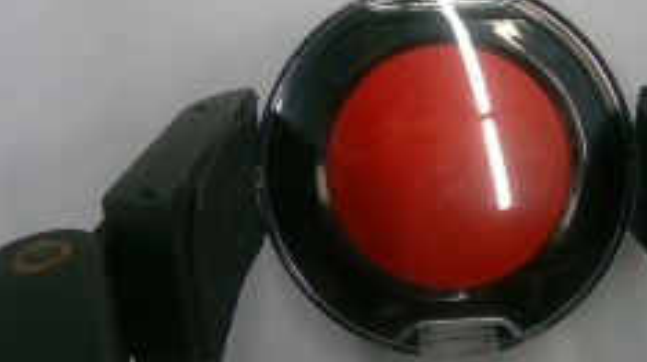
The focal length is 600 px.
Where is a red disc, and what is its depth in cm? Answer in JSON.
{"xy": [449, 167], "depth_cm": 8.4}
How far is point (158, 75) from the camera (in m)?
0.111
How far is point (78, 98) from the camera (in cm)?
11.0
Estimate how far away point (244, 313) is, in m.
0.105
